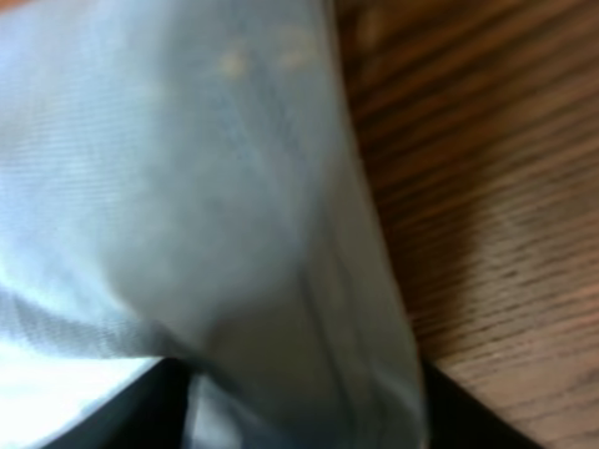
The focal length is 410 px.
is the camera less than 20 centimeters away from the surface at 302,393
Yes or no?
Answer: Yes.
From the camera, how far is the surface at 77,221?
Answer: 8.2 centimeters.
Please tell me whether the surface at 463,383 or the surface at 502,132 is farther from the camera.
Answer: The surface at 463,383.
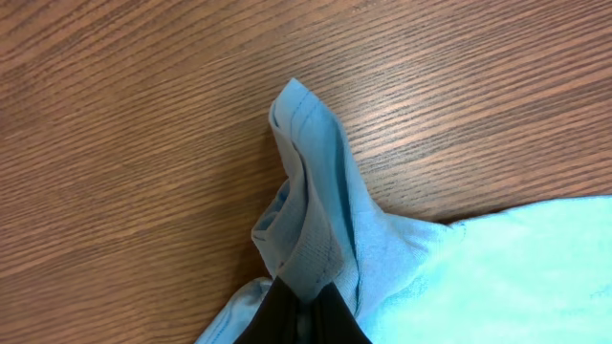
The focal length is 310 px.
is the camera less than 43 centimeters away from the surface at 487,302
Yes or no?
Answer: Yes.
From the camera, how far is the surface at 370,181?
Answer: 17.8 centimeters.
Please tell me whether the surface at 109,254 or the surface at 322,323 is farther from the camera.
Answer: The surface at 109,254.
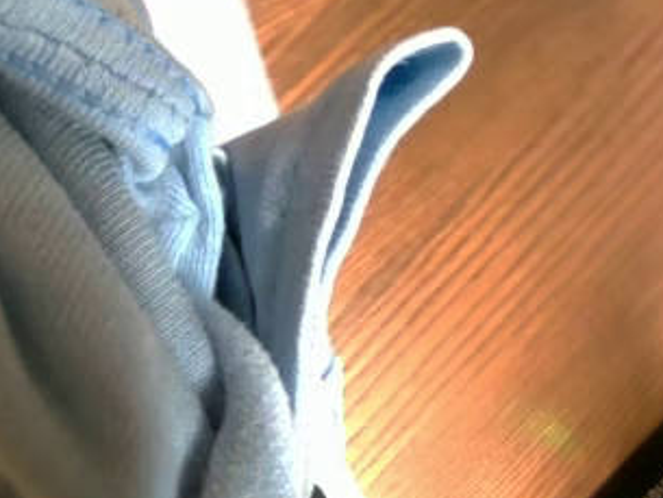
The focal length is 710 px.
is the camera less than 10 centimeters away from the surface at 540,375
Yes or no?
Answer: No.
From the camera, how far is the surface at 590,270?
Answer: 32.0 centimeters.
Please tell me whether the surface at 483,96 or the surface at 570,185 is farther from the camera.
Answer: The surface at 570,185.
